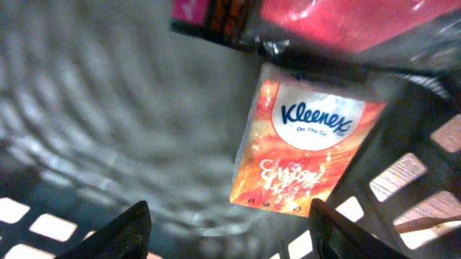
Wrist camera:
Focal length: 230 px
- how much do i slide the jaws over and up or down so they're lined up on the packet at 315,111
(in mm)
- 35 mm to the right, 37 mm up
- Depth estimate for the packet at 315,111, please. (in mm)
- 94 mm
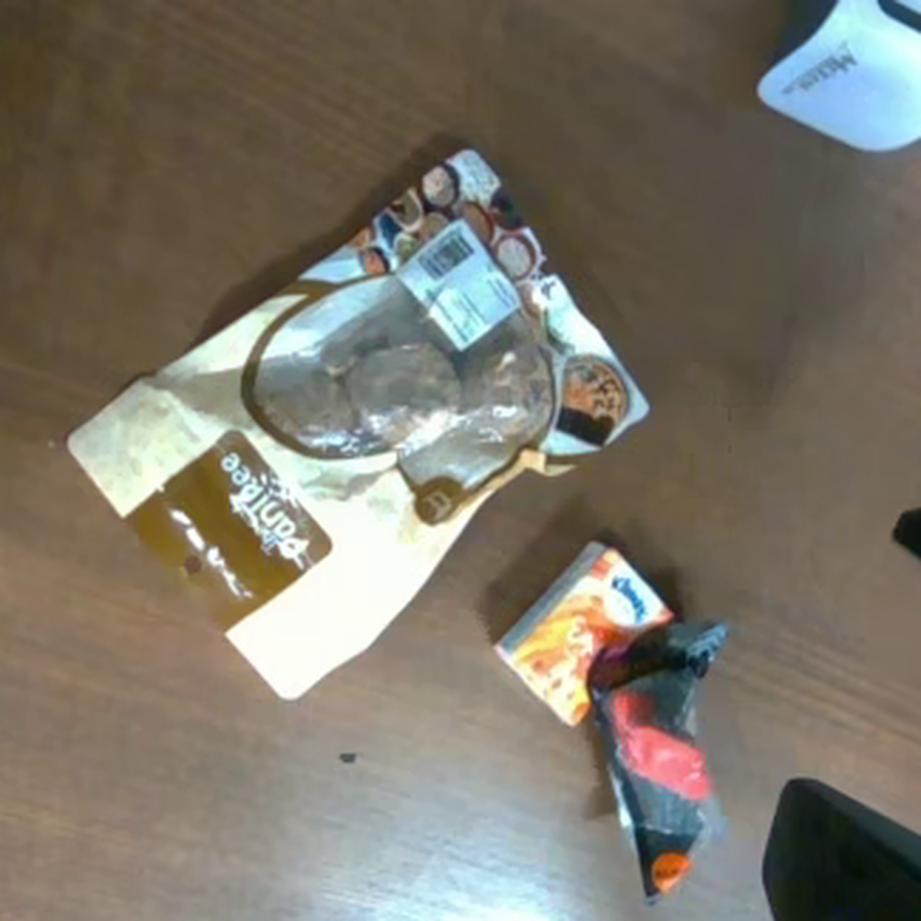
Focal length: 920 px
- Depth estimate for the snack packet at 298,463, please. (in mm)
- 408 mm
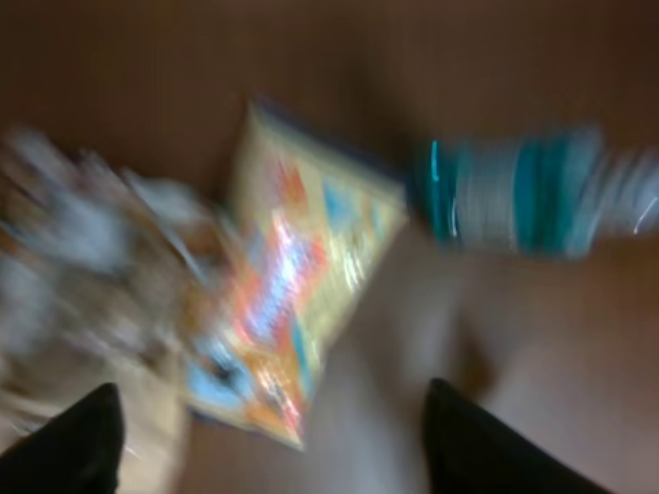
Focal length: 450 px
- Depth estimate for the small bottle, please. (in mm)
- 311 mm
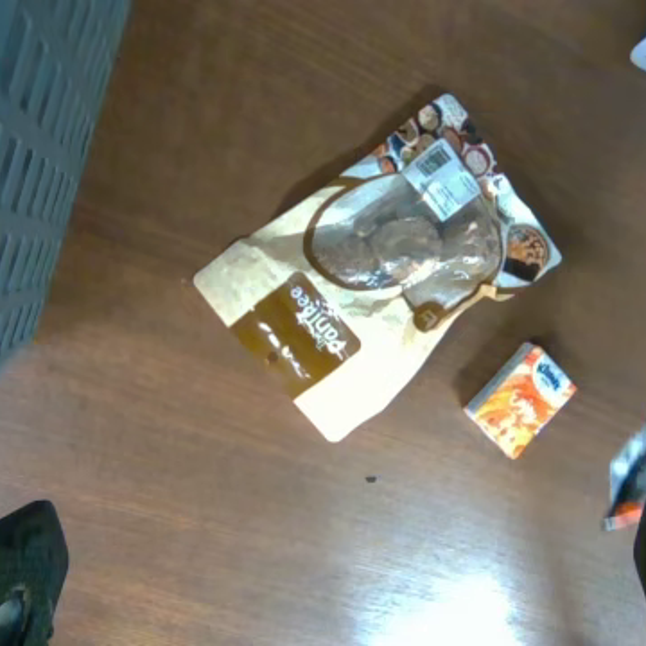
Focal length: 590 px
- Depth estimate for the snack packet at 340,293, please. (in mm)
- 408 mm
